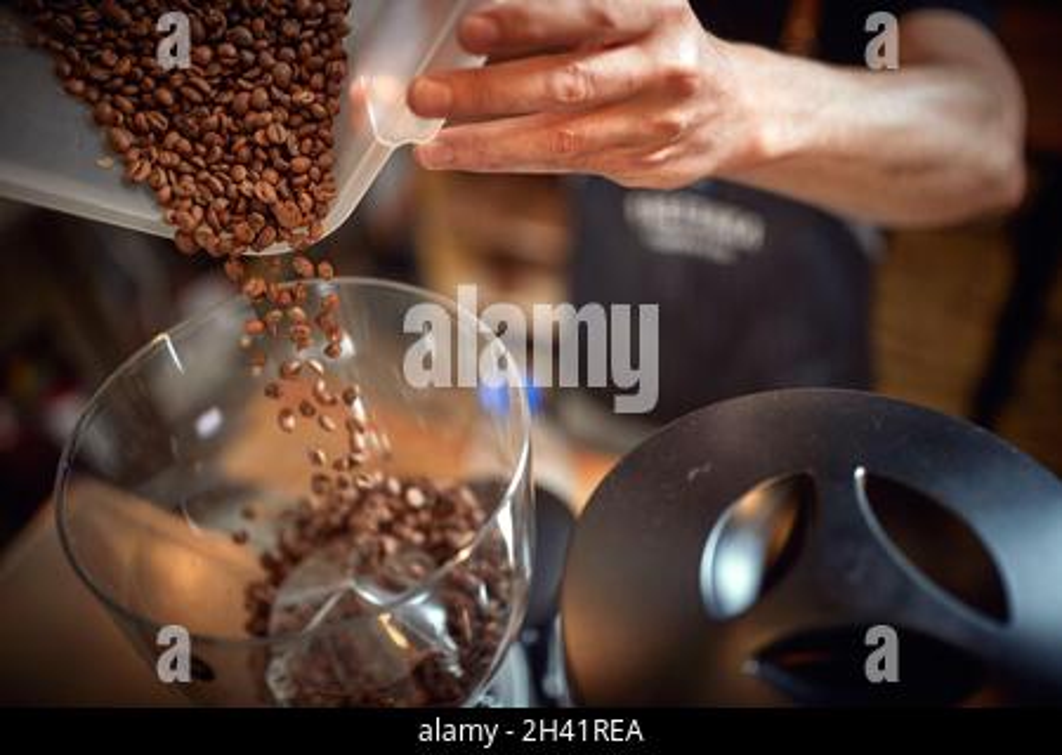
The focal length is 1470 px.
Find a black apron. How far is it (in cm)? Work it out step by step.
Location: (730, 286)
Edges: (577, 232), (867, 338)
Span in pixels = sqrt((867 - 577)^2 + (338 - 232)^2) = 309 px
Actual span: about 22.6 cm
Depth = focal length * actual span / span in pixels = 1470 * 22.6 / 309 = 107.5 cm
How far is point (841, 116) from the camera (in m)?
0.788
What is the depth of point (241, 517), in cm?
68.7
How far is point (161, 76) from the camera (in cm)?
60.4
